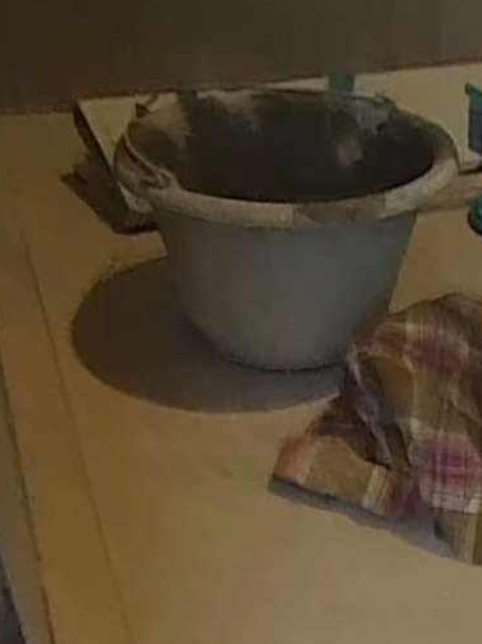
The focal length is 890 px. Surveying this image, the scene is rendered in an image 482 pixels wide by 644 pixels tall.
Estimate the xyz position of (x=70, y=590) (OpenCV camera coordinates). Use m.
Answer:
(-0.104, 0.164, 0.540)

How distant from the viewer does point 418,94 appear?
118.3 cm

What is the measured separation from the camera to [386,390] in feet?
1.879

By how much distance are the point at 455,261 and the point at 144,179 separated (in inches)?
14.29

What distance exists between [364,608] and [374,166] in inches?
16.58

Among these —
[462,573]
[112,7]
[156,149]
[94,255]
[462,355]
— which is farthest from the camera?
[112,7]

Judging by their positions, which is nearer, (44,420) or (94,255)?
(44,420)

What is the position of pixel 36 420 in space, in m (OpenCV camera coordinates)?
(-0.149, 0.074, 0.671)

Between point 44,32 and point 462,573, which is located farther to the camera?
point 44,32

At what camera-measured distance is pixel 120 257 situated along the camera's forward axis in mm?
946

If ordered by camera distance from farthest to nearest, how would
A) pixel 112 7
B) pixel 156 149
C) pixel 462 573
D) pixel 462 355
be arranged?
pixel 112 7
pixel 156 149
pixel 462 355
pixel 462 573

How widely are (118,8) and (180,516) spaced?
76.3 centimetres

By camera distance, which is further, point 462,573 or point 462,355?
point 462,355

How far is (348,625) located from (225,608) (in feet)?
0.245

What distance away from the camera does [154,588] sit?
1.753 ft

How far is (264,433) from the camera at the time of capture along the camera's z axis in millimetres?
662

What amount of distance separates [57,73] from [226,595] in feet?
3.165

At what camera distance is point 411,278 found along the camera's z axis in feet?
2.855

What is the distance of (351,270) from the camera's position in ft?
2.102

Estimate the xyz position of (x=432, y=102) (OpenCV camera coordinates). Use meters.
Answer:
(0.254, -0.287, 1.202)

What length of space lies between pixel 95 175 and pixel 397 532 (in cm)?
63.9

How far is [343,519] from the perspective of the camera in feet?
1.875

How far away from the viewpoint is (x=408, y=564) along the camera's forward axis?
21.24 inches
